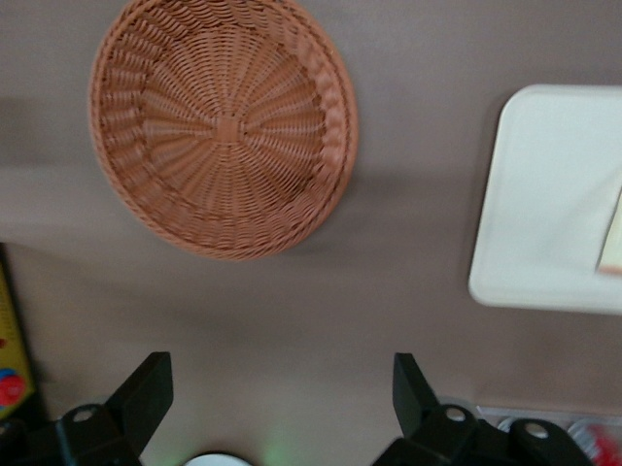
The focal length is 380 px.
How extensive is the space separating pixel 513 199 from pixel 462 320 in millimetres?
176

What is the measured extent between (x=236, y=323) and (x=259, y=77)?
13.18 inches

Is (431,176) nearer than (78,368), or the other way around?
(431,176)

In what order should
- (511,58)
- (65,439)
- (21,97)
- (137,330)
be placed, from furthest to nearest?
(137,330) → (21,97) → (511,58) → (65,439)

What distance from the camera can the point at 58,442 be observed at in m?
0.097

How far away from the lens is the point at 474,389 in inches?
21.76

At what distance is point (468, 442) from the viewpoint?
0.094 metres

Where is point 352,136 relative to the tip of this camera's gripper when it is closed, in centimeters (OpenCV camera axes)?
(5.2, -15.7, 22.4)

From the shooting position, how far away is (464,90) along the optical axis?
16.40 inches

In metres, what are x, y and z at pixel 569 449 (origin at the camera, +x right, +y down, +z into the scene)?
(0.061, 0.051, 0.090)

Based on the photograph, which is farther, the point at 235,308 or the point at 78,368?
the point at 78,368

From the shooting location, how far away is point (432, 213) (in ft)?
1.531

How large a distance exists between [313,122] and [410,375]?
35.3 centimetres

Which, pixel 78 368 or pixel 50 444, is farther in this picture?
pixel 78 368

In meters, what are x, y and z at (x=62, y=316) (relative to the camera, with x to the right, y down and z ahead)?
(-0.382, 0.120, 0.570)

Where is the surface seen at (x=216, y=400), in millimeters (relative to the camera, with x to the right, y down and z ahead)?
(-156, 261, 602)

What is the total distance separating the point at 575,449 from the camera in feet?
0.298

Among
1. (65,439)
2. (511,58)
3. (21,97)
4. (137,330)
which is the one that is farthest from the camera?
(137,330)

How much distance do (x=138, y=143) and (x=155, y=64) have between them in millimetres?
93

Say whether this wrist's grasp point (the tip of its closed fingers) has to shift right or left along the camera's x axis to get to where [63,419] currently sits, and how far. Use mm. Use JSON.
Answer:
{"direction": "left", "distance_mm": 57}

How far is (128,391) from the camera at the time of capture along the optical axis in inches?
4.63

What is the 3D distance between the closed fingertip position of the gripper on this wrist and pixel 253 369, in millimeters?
444

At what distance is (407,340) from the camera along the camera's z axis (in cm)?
53.4

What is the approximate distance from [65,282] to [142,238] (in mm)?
150

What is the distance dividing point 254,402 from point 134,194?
36.7 cm

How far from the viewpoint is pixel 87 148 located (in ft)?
1.561

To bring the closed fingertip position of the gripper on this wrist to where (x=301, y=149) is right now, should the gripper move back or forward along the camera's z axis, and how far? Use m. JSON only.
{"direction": "forward", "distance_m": 0.276}
